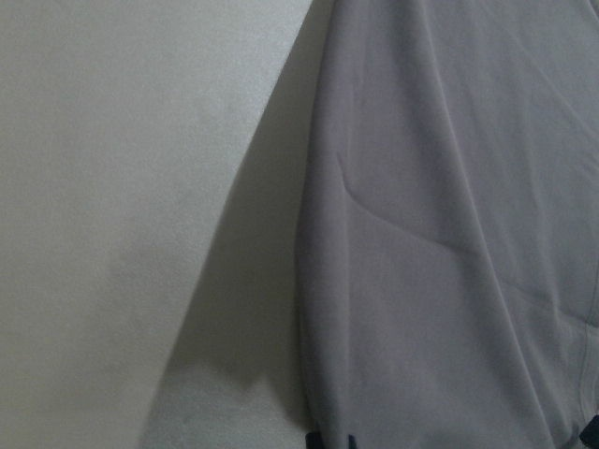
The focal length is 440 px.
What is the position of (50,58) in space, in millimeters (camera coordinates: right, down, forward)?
(-84, -57, 145)

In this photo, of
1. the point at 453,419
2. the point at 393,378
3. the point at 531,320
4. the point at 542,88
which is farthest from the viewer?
the point at 542,88

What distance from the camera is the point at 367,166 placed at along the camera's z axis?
21.7 cm

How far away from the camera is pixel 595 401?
0.335 m

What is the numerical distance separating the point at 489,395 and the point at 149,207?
0.224 meters

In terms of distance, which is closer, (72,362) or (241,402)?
(72,362)

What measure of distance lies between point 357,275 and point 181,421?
3.92 inches

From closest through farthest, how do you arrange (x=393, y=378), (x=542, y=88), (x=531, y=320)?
(x=393, y=378)
(x=531, y=320)
(x=542, y=88)

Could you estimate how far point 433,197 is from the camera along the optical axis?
0.794ft

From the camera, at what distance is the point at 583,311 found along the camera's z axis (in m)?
0.330

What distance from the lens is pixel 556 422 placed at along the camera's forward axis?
0.992 ft

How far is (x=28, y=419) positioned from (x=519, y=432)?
275 millimetres

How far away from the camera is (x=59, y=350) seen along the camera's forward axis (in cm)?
14.2

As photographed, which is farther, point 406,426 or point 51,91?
point 406,426

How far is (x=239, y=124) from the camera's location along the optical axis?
182mm

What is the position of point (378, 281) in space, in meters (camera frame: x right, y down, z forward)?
(0.039, 0.027, 0.218)

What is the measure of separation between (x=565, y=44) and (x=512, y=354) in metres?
0.243

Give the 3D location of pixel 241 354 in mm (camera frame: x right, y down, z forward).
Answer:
(-24, 52, 177)

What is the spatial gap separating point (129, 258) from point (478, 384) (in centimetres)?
21.0

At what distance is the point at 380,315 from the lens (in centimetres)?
21.7

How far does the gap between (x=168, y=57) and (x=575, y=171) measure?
1.025ft

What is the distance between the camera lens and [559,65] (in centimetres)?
33.1

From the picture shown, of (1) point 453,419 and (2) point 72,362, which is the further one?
(1) point 453,419
